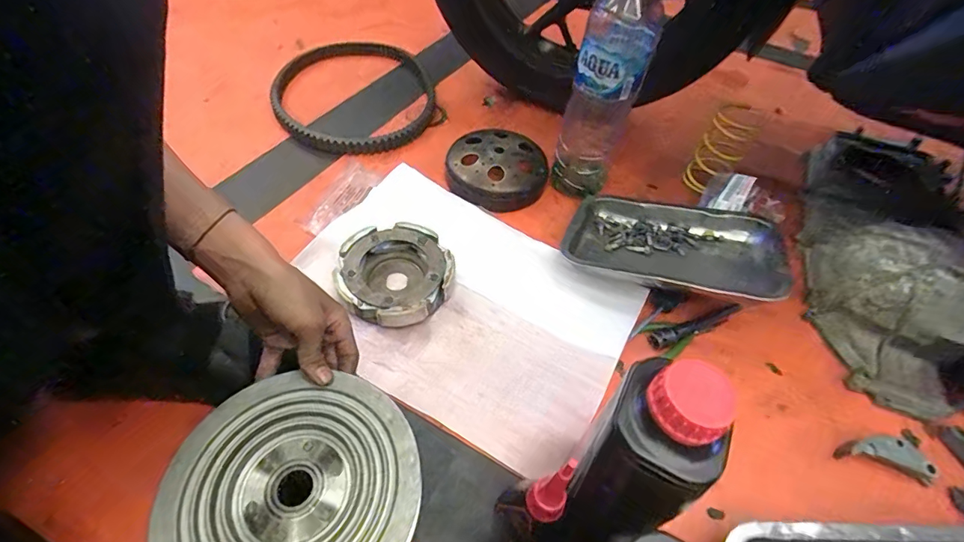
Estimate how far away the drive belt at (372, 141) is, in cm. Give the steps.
Endpoints: (269, 97), (436, 97)
True size ≈ 29.9 cm
Size in the image = 436 − 269 = 167 px
Focal length ≈ 450 px
Depth = focal length × true size / size in the image = 450 × 29.9 / 167 = 80.6 cm
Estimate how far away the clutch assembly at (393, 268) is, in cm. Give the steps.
Endpoints: (333, 274), (455, 274)
True size ≈ 15.0 cm
Size in the image = 455 − 333 = 122 px
Depth = focal length × true size / size in the image = 450 × 15.0 / 122 = 55.3 cm
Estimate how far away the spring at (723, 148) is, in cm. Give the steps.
Endpoints: (748, 105), (694, 192)
True size ≈ 16.1 cm
Size in the image = √((748 − 694)² + (192 − 105)²) = 102 px
Depth = focal length × true size / size in the image = 450 × 16.1 / 102 = 71.0 cm
